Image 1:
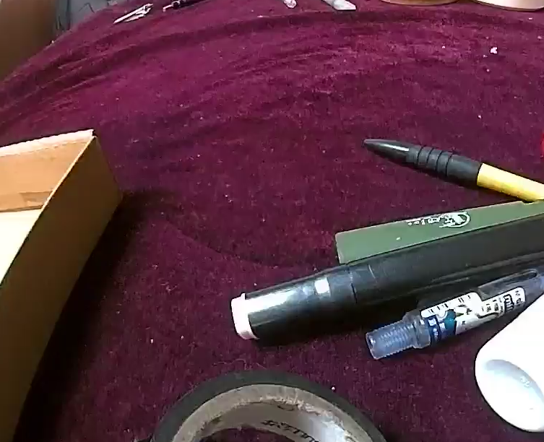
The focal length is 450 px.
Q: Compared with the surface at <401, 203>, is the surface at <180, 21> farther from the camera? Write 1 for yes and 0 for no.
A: 1
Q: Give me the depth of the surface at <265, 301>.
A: 123 mm
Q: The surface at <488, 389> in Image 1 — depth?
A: 92 mm
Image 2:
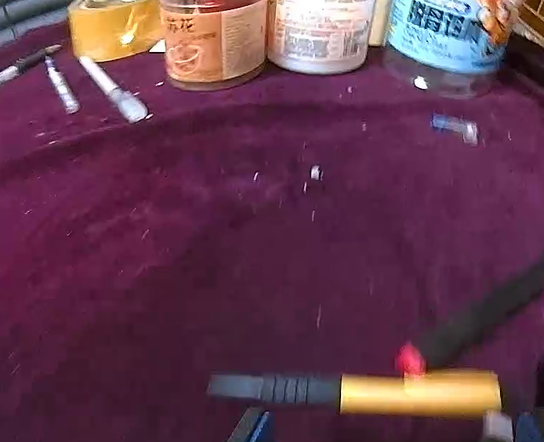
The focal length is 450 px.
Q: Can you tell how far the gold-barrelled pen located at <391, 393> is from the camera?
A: 160 mm
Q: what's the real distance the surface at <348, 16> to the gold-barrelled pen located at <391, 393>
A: 262 mm
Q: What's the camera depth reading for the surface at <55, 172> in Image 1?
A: 190 mm
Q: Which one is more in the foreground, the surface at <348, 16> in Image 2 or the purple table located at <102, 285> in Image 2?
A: the purple table located at <102, 285> in Image 2
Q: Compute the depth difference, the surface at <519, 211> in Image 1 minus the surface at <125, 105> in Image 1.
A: -145 mm
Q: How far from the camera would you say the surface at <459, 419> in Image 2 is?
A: 154 mm
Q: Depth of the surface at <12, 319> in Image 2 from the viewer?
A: 193 mm
